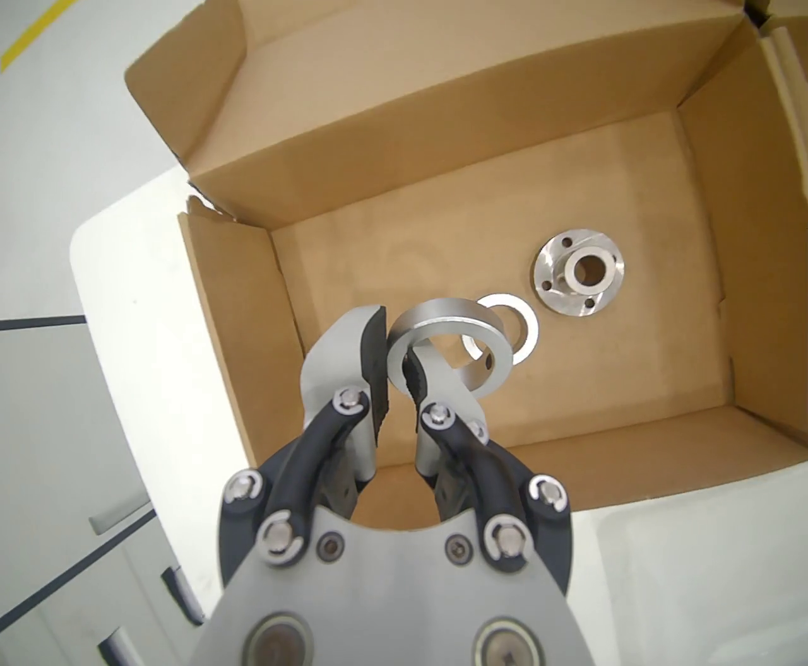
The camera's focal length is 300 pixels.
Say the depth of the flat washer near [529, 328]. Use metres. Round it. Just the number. 0.19
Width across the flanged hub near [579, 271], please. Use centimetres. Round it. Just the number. 6
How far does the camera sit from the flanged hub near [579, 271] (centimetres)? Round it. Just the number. 19
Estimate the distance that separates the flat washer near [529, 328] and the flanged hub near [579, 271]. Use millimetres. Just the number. 50
